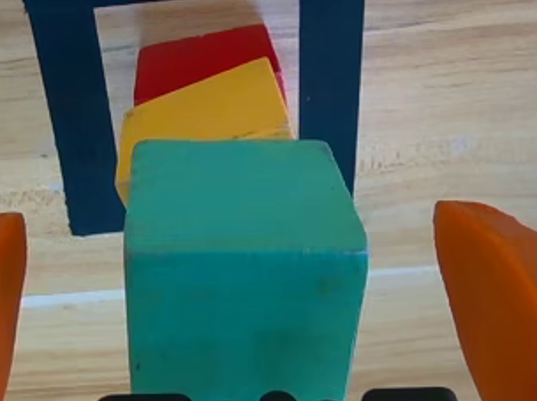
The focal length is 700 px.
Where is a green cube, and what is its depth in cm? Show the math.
Location: (243, 233)
Opposite edges: (125, 277), (365, 277)
Apparent size = 365 − 125 = 240 px
Physical size ≈ 3.8 cm
Distance = focal length × physical size / apparent size = 700 × 3.8 / 240 = 11.1 cm
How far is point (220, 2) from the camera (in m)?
0.209
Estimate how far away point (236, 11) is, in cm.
21.1
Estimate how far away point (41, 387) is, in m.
0.295
